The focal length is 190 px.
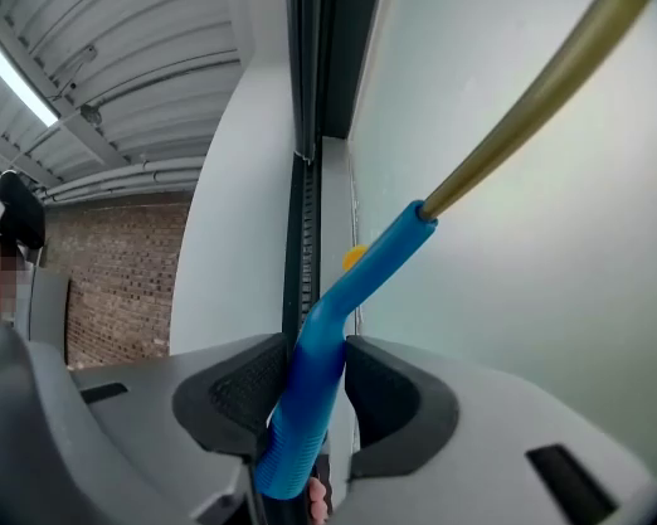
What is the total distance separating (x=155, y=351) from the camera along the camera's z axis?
120.8cm

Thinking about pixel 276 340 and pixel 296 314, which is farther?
pixel 296 314

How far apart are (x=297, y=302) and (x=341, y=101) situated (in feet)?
1.121

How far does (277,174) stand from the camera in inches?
15.46

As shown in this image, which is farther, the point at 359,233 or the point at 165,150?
the point at 165,150

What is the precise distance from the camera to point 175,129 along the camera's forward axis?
3.669ft

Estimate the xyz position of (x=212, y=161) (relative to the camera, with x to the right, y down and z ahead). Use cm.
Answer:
(-29.1, -24.8, 39.0)

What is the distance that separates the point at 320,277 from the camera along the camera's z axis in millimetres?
285

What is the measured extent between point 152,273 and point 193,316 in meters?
1.627

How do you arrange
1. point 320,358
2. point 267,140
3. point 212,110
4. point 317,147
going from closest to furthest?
point 320,358, point 317,147, point 267,140, point 212,110

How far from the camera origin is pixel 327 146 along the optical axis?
327 mm

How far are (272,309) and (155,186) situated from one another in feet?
6.486

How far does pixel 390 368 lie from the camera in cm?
6.6

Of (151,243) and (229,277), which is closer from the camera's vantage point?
(229,277)

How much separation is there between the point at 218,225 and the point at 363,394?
0.399 metres

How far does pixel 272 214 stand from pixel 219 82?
132.5 centimetres

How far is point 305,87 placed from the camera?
197mm

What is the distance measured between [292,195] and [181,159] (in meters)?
1.466

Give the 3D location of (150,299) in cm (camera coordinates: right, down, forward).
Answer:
(-154.3, 35.0, 128.3)

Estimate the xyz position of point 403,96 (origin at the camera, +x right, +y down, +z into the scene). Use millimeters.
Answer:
(72, -154, 135)

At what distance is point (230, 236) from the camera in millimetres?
359

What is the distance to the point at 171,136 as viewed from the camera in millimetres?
1187

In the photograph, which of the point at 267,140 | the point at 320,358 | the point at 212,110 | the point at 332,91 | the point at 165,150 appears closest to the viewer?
the point at 320,358
